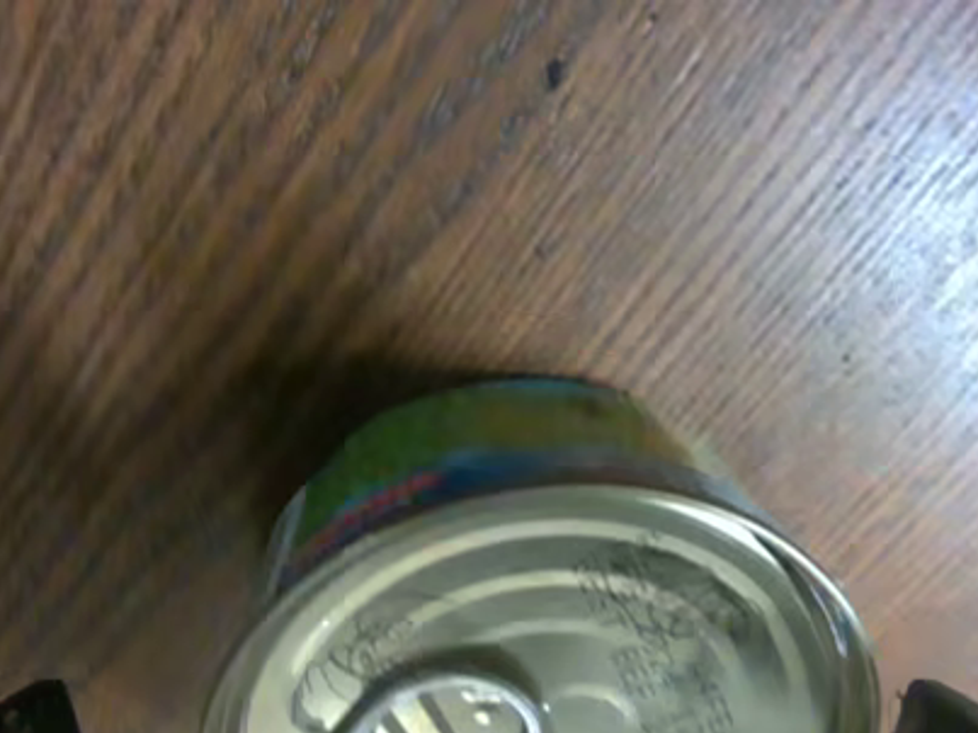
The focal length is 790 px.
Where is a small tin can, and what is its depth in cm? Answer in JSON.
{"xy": [552, 678], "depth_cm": 8.7}
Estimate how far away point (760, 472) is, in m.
0.11
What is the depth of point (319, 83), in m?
0.09
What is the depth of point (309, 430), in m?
0.10
